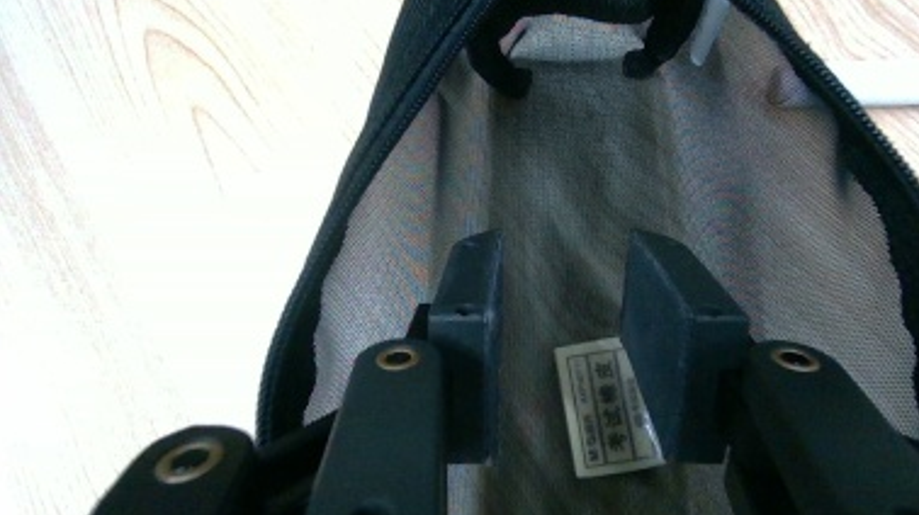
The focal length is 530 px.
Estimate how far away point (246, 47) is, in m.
0.182
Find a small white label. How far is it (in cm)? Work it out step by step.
Pixel: (613, 443)
Endpoints: (596, 341), (620, 472)
Apparent size = sqrt((620 - 596)^2 + (472 - 341)^2) = 133 px
Physical size ≈ 3.5 cm
Depth = focal length * physical size / apparent size = 530 * 3.5 / 133 = 13.9 cm
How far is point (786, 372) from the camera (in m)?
0.068
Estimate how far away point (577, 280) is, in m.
0.153
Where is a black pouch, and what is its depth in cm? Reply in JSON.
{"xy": [621, 142], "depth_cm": 16.2}
